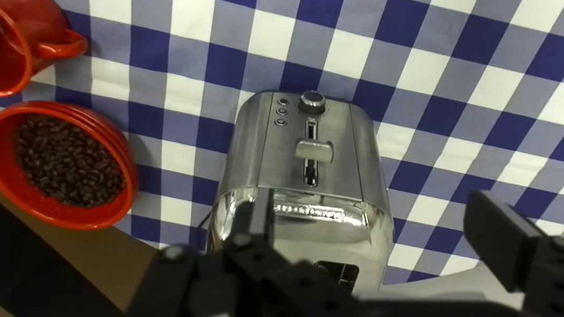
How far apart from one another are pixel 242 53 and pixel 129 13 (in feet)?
0.378

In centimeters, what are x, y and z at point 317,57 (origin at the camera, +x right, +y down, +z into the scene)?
(3.6, -10.3, 39.7)

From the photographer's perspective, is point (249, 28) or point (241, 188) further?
point (249, 28)

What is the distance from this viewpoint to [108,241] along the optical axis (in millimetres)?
947

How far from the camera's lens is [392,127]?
1.414 feet

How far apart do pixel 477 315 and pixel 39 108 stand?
15.85 inches

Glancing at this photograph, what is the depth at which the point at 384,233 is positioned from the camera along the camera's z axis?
0.287 m

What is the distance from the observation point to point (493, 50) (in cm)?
37.9

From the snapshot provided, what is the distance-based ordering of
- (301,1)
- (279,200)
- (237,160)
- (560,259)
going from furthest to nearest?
(301,1) → (237,160) → (279,200) → (560,259)

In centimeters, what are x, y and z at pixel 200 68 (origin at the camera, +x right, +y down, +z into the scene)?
(-8.5, -9.4, 41.3)

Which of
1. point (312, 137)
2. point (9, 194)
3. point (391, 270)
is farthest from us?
point (391, 270)

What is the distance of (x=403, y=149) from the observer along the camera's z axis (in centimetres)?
44.5

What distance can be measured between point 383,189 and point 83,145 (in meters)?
0.325

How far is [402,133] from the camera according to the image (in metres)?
0.434

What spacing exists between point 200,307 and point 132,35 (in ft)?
1.172

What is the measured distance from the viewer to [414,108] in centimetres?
41.7

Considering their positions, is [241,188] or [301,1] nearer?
[241,188]

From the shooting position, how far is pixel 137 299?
0.306 ft

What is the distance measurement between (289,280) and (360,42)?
0.335 meters

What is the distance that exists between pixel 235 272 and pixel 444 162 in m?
0.394

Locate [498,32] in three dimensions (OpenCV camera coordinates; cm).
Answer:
(20.9, -12.2, 37.0)

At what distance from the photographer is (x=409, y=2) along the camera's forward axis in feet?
1.190

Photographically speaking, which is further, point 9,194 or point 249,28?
point 9,194
